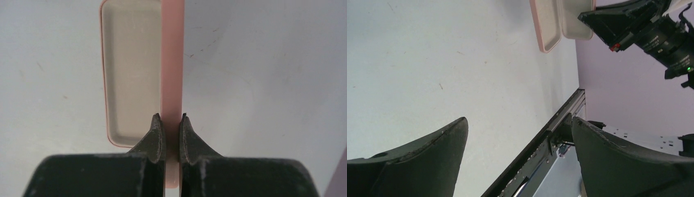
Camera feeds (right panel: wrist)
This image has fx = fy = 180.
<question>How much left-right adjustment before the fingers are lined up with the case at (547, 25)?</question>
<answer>5.5 centimetres right</answer>
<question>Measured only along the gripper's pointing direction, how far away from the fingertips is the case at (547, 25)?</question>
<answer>25.8 centimetres</answer>
